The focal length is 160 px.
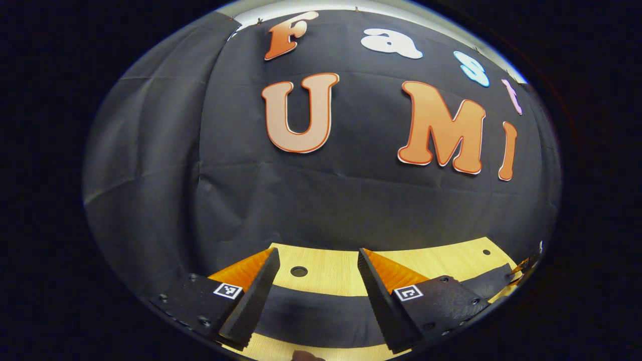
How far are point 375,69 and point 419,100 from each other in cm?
16.5

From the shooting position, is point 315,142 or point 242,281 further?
point 315,142

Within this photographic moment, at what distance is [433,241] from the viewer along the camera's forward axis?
0.526 meters

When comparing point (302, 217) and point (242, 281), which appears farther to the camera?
point (302, 217)

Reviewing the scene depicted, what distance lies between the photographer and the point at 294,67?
1.273ft

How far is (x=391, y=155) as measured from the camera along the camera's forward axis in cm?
43.0

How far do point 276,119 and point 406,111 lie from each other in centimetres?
40.3

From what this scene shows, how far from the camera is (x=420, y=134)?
0.384 meters

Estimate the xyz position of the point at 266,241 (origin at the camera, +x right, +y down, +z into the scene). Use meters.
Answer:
(-0.244, 0.291, 0.647)

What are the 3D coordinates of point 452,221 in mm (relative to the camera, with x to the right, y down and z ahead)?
(520, 166, 462)

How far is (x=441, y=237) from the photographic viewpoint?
50.9cm

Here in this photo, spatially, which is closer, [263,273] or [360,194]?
[263,273]

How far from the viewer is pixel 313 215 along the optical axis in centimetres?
55.9

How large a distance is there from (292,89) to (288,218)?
1.696 ft

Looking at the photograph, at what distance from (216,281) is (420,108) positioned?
0.560 m

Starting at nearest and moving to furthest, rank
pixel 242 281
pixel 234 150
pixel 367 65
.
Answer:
pixel 242 281 < pixel 367 65 < pixel 234 150

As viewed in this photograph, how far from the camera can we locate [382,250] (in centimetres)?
57.8

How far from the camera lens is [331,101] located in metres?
0.408

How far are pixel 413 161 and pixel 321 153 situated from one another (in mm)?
282

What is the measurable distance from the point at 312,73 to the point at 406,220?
25.28 inches

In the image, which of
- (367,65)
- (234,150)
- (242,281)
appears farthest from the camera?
(234,150)

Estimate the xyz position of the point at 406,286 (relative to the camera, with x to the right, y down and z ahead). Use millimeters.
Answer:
(55, 74, 72)

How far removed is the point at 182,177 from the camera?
1.415ft
